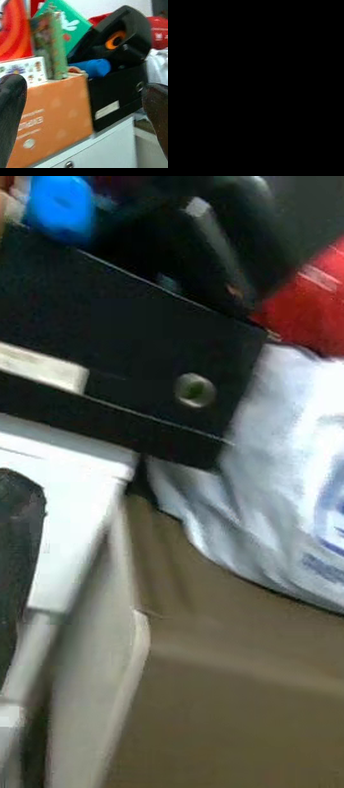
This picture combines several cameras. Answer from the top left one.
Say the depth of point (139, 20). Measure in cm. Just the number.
44.6

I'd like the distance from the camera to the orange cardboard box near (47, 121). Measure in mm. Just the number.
343

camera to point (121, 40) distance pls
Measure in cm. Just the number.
47.1

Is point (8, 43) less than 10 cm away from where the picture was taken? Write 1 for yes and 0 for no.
0

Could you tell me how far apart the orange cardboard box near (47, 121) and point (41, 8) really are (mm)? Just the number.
298

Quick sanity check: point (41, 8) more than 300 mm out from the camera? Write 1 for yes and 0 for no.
1

